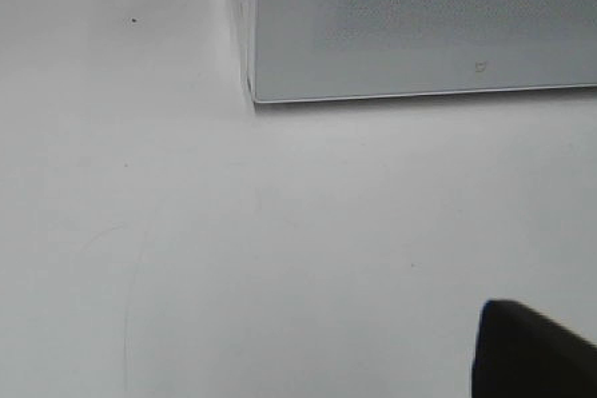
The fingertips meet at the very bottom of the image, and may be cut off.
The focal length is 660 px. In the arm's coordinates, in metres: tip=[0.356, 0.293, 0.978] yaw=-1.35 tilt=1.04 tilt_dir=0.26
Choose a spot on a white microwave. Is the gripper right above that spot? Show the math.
White microwave: pixel (359, 8)
Where the gripper would land: below the picture
Error right in the picture ≈ 0.096 m
Error up in the picture ≈ 0.356 m
Picture right, in the arm's axes = (cos(yaw), sin(yaw)) = (cos(-1.35), sin(-1.35)) = (0.219, -0.976)
Picture up, in the arm's axes = (-sin(yaw), cos(yaw)) = (0.976, 0.219)
Move = error right * picture right + error up * picture up = 0.096 * (0.219, -0.976) + 0.356 * (0.976, 0.219) = (0.368, -0.016) m
Goal = tip + move = (0.356, 0.293) + (0.368, -0.016) = (0.724, 0.277) m
Length of the move = sqrt(0.368^2 + (-0.016)^2) = 0.368 m
Lined up (within 0.02 m)? 0.368 >= 0.02, so no
